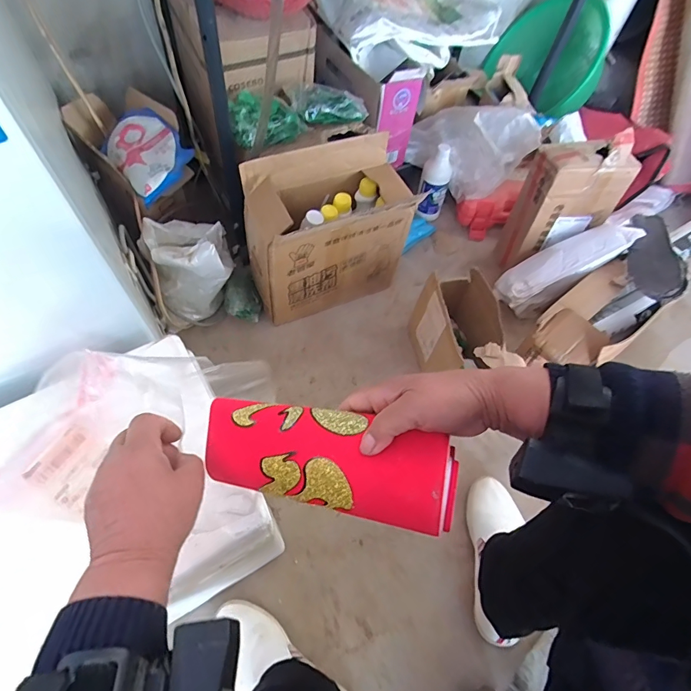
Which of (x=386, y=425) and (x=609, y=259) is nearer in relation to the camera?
(x=386, y=425)

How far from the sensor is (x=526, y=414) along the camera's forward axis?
29.9cm

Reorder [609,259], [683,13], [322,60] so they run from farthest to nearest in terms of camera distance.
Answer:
1. [683,13]
2. [322,60]
3. [609,259]

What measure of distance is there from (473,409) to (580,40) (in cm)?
135.4

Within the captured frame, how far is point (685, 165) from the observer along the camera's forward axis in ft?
4.086

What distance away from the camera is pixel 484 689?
0.550m

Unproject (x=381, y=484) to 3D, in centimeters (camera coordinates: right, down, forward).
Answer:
(2.6, 10.3, 31.1)

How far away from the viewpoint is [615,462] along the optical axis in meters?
0.274

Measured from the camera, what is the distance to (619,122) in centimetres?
112.0

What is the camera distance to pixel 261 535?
1.497 ft

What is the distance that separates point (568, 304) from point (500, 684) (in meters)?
0.643

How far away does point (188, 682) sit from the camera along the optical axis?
21.5cm

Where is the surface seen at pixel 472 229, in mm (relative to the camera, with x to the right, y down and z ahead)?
(306, -279, 1007)

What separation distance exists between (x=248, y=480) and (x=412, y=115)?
0.825 meters

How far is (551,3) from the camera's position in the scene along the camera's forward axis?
3.744 feet

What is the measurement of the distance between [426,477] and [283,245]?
43.0 centimetres

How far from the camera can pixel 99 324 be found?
68.9cm

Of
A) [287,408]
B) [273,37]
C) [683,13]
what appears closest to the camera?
[287,408]

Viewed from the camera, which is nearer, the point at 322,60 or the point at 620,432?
the point at 620,432

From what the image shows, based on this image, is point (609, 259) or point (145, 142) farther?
point (609, 259)

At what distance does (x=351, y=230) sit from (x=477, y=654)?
0.643 m

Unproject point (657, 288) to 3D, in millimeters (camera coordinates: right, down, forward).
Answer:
(523, -96, 705)

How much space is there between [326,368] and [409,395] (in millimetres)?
520
